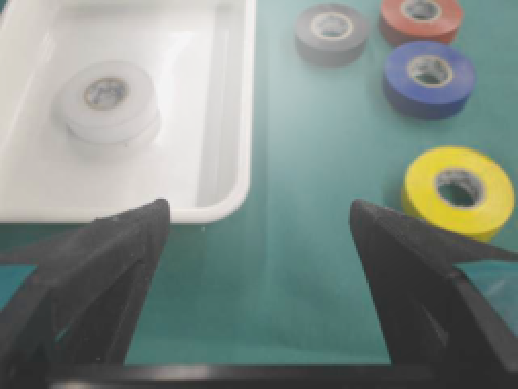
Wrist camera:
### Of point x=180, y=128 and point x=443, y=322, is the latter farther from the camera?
No.

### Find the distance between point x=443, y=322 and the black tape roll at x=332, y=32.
409 mm.

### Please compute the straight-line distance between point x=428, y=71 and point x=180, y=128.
220 mm.

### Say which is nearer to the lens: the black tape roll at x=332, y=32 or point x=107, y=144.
Point x=107, y=144.

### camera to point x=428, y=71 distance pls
446 mm.

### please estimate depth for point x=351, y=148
407 mm.

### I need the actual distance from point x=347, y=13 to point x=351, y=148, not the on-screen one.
144 mm.

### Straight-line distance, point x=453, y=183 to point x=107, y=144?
267 mm.

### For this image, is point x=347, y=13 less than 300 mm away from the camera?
No.

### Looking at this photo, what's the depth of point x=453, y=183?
380 mm.

